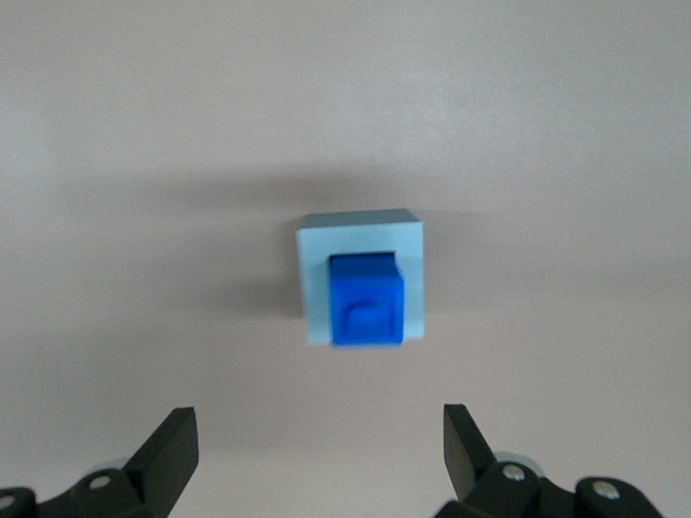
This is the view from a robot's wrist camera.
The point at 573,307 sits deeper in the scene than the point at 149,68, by five centimetres.
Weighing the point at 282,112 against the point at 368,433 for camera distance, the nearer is the point at 282,112.
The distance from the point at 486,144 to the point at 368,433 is thirty-one centimetres.
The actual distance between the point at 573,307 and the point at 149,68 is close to forty-four centimetres.
